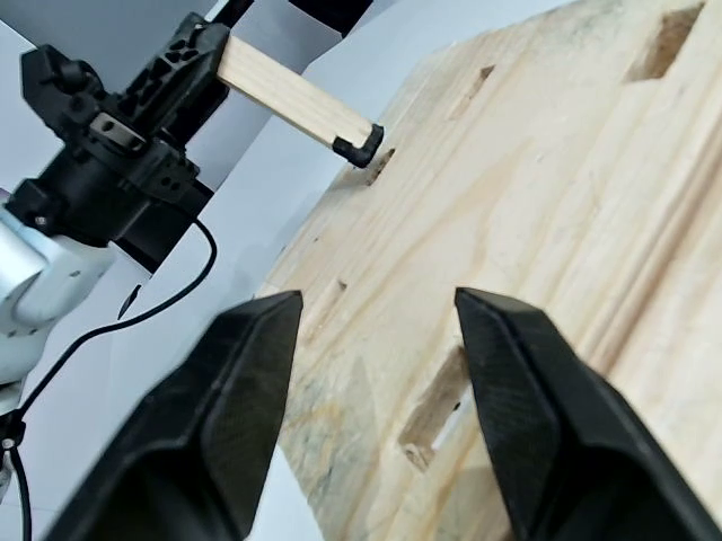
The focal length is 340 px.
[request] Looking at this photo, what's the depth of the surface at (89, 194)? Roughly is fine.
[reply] 18 cm
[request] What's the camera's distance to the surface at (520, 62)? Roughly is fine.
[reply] 17 cm
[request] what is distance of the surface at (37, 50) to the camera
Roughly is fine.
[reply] 18 cm
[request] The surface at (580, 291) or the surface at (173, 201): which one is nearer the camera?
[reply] the surface at (580, 291)
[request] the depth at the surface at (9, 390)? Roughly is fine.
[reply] 20 cm
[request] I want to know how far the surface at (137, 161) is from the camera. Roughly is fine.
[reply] 18 cm
